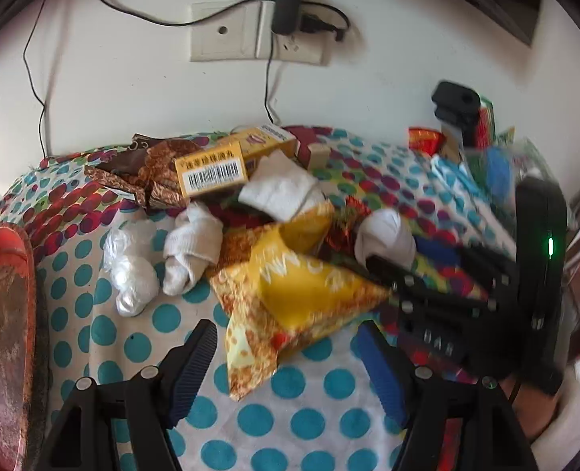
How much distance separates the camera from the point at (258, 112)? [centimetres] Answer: 32.8
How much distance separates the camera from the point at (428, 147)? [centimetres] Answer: 39.4
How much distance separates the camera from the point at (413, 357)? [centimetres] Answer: 17.1
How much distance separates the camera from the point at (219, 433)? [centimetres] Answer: 12.1
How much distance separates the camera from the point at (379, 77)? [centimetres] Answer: 29.8
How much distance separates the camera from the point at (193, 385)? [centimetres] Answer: 7.3
